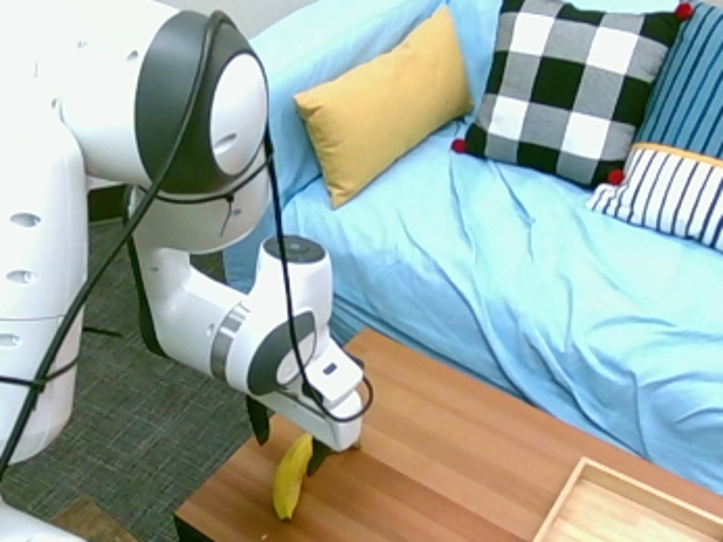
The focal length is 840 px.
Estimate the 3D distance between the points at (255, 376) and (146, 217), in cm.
20.1
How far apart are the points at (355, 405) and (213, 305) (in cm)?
22.8
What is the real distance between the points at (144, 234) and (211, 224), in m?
0.124
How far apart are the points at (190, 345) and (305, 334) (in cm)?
12.0
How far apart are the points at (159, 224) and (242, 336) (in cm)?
16.8
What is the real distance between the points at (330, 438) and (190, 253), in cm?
37.3
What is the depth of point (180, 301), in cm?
86.1
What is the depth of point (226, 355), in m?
0.864
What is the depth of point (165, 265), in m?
0.793
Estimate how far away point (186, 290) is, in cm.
86.3
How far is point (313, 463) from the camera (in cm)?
110.2
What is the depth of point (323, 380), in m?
0.976
